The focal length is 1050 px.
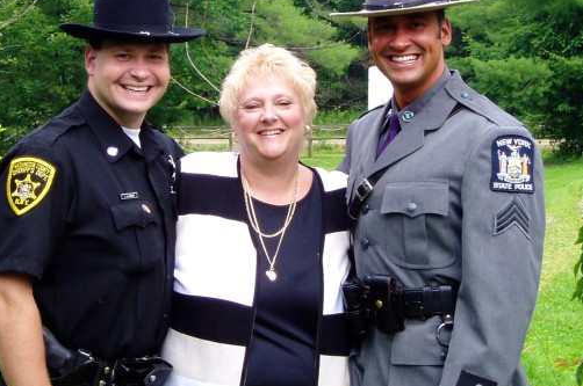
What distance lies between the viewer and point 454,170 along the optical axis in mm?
2978

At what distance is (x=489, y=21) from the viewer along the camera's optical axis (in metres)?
36.1

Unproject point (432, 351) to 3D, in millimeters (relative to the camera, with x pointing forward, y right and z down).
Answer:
(2989, 401, 452)

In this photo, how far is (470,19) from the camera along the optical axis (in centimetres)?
3598

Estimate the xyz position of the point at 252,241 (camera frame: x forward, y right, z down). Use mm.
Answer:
(3200, -119, 149)

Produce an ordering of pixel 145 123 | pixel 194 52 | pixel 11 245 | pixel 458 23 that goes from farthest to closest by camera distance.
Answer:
pixel 458 23, pixel 194 52, pixel 145 123, pixel 11 245

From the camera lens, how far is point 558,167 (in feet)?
92.0

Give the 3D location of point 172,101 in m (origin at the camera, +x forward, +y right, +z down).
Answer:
(29.14, -3.33, -2.56)

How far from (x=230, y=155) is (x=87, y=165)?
53 cm

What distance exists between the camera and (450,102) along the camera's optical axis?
3.17 m

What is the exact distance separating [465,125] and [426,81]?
253mm

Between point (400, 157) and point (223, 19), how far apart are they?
89.4 feet

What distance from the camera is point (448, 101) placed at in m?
3.18

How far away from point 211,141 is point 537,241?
104ft

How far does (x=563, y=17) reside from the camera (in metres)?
31.4

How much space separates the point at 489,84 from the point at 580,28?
10.1 ft

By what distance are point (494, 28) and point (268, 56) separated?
33.6 meters

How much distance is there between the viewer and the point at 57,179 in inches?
117

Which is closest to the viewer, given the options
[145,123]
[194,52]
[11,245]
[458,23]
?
[11,245]

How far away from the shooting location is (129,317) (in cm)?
309

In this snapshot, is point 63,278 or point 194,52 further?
point 194,52

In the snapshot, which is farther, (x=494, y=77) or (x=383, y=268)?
(x=494, y=77)

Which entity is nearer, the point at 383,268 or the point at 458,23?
the point at 383,268
